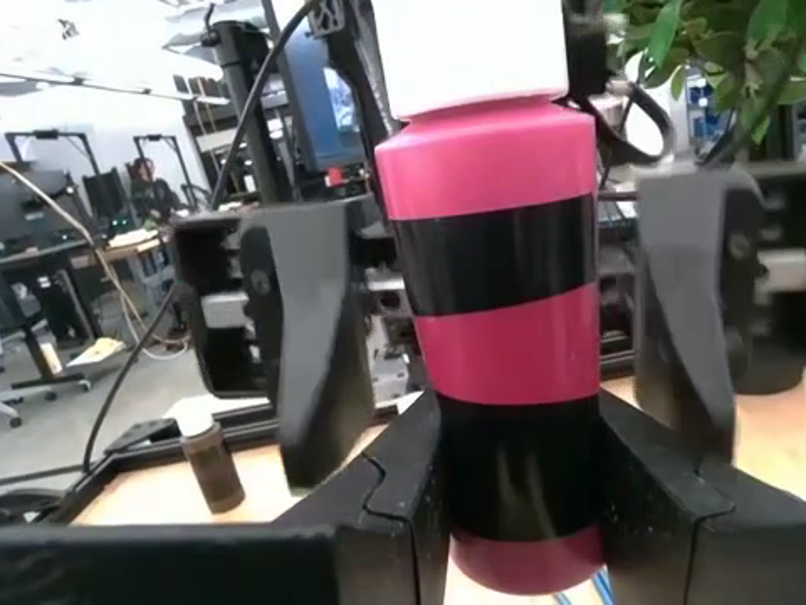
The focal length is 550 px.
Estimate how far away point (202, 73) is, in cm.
518.4
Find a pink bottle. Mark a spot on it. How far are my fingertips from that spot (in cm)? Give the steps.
Where the fingertips would meet: at (509, 402), depth ≈ 11.0 cm
Pink bottle: at (504, 320), depth ≈ 7.8 cm
Ahead = object depth − fingertip depth = 7.8 − 11.0 = -3.2 cm
Right of the fingertips ≈ -0.4 cm
Down from the fingertips ≈ -1.7 cm
Straight-line distance = √(ahead² + right² + down²) = √((-3.2)² + (-0.4)² + (-1.7)²) = 3.6 cm
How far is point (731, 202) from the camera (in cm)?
12.8
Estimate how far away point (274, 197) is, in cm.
101.5
